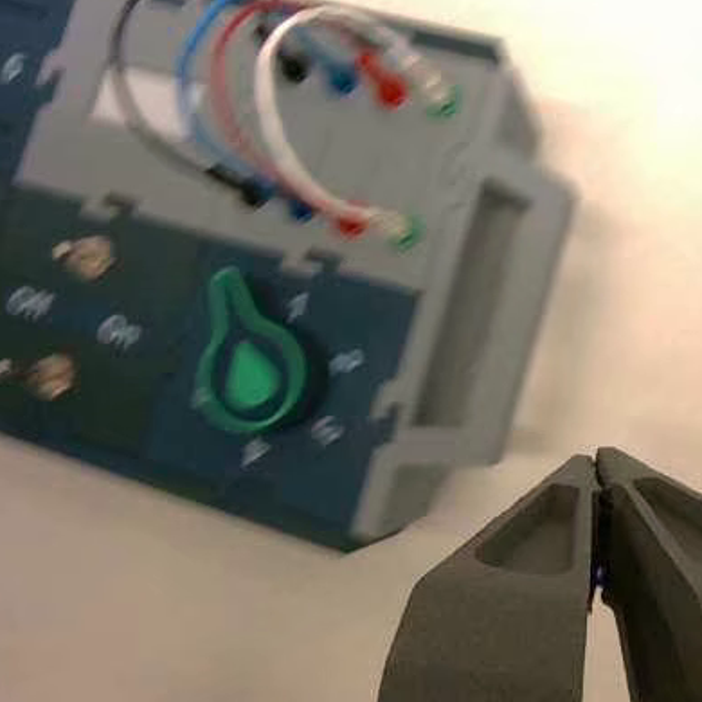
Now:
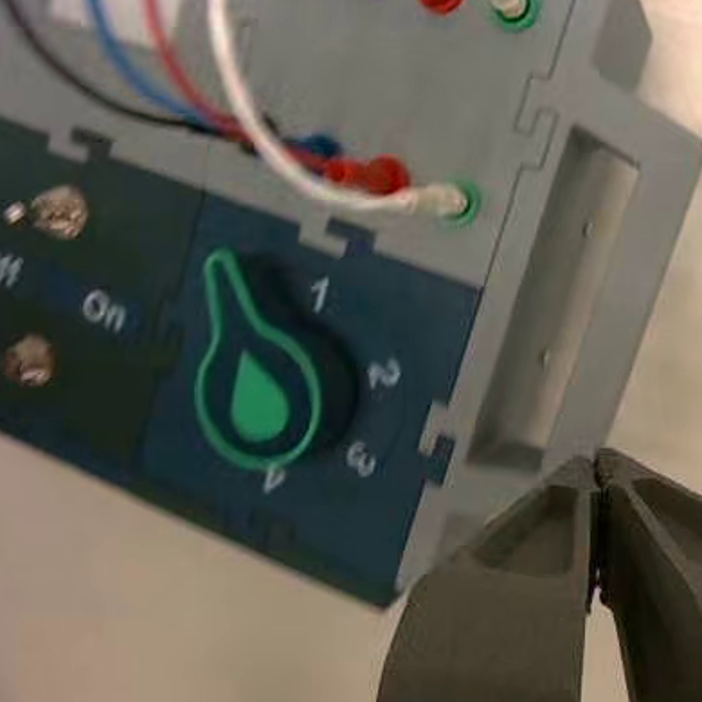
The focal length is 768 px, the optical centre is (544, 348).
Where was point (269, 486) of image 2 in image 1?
[251, 460]
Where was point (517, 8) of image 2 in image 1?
[446, 99]
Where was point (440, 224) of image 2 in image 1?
[391, 247]
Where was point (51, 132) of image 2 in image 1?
[87, 197]
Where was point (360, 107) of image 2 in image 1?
[333, 171]
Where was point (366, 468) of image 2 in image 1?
[332, 436]
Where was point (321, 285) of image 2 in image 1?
[299, 298]
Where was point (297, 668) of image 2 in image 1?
[253, 677]
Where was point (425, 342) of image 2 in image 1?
[379, 336]
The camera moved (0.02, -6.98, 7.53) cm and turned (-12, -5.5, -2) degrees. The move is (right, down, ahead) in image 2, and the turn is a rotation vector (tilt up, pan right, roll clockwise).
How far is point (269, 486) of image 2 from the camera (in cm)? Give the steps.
In image 1: (251, 460)
Lens distortion: small
Corrected for the turn = (251, 460) rotated by (12, 5.5, 2) degrees = (334, 289)
Shift in y = 289 - 486 = -197 px
Pixels from centre = 289 - 348 = -59 px
Depth = (focal length × move down - pixels from centre × move ahead) / shift = (768 × (-6.98) - (-59) × 7.53) / (-197) = (-5360.64 - (-444.27)) / (-197) = -4916.37 / (-197) = 25.0 cm
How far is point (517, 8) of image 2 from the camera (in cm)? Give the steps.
In image 1: (446, 99)
Lens distortion: small
Corrected for the turn = (446, 99) rotated by (12, 5.5, 2) degrees = (527, -94)
Shift in y = -94 - 8 = -102 px
Pixels from centre = -94 - 348 = -442 px
Depth = (focal length × move down - pixels from centre × move ahead) / shift = (768 × (-6.98) - (-442) × 7.53) / (-102) = (-5360.64 - (-3328.26)) / (-102) = -2032.38 / (-102) = 19.9 cm
